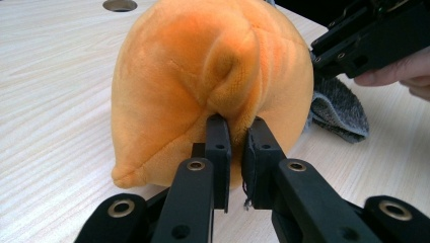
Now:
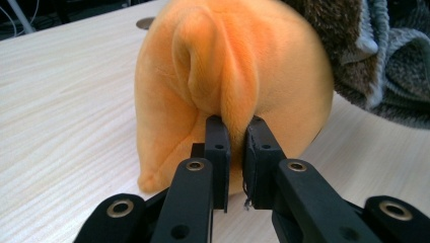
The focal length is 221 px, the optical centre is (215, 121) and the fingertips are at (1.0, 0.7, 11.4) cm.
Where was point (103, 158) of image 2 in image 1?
[62, 149]
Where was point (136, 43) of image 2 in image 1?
[102, 25]
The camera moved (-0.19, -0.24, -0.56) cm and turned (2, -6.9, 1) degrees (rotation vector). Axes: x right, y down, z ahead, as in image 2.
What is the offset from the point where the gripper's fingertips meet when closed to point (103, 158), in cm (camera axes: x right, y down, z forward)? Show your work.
Match in image 1: (62, 149)
Lens distortion: small
Without the rotation = (62, 149) rotated by (-2, 6.9, -1) degrees = (98, 157)
Parallax in x = 98 − 103 = -5 px, too small to triangulate
Estimated depth ≈ 18.5 cm
Right of the camera = (x − centre x) × depth ÷ focal length = (103 − 215) × 18.5 ÷ 221 = -9.4 cm
Down from the camera = (y − centre y) × depth ÷ focal length = (158 − 121) × 18.5 ÷ 221 = 3.1 cm
From the fingertips = (right, down, depth) − fingertips = (-9.4, 3.1, 18.5) − (1.0, 0.7, 11.4) = (-10.4, 2.4, 7.1) cm
If I closed now, would that point be between the fingertips? no
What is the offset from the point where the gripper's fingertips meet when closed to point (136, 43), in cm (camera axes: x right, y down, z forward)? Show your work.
Match in image 1: (102, 25)
Lens distortion: small
Without the rotation = (102, 25) rotated by (-2, 6.9, -1) degrees = (134, 40)
Parallax in y = 40 − 43 = -3 px, too small to triangulate
Estimated depth ≈ 31.7 cm
Right of the camera ≈ -11.4 cm
Down from the camera ≈ -11.4 cm
From the fingertips = (right, down, depth) − fingertips = (-11.4, -11.4, 31.7) − (1.0, 0.7, 11.4) = (-12.4, -12.1, 20.3) cm
If I closed now, would that point be between the fingertips? no
